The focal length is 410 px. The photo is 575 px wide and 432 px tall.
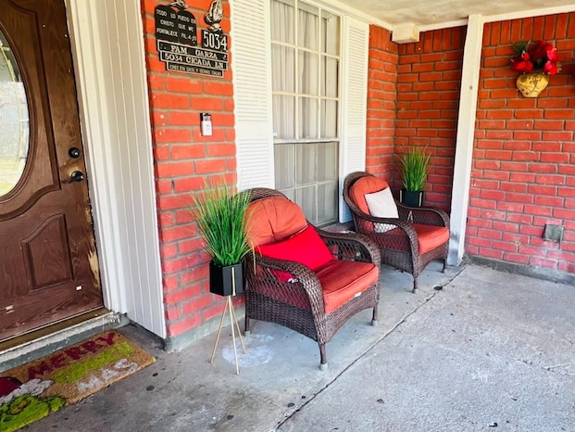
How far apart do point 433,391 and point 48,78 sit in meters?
2.68

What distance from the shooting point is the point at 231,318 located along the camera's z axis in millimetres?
2228

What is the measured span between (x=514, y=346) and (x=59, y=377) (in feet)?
8.55

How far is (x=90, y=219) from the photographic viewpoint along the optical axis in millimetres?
2580

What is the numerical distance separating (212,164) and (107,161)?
0.63 m

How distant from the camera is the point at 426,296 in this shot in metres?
3.20

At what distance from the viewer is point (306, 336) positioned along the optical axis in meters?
2.41

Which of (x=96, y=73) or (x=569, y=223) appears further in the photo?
(x=569, y=223)

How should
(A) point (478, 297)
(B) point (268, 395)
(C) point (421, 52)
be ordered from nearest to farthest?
(B) point (268, 395) → (A) point (478, 297) → (C) point (421, 52)

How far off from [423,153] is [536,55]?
1.27m

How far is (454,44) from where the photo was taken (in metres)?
3.82

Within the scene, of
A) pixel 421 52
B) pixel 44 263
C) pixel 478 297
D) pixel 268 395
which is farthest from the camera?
pixel 421 52

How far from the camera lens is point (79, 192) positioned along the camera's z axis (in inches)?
98.7

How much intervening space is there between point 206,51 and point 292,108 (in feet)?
3.07

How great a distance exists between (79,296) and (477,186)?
347 cm

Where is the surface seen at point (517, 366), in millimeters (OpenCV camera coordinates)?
(1281, 839, 2257)

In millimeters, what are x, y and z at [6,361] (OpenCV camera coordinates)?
(-1522, 783, 2197)

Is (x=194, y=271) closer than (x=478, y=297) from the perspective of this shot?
Yes

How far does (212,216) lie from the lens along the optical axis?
2085mm

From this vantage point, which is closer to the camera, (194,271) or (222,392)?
(222,392)

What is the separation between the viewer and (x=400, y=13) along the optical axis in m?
3.51

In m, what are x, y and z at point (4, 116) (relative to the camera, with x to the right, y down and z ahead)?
(-1.52, -0.53, 2.17)

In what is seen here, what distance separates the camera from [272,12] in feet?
9.22
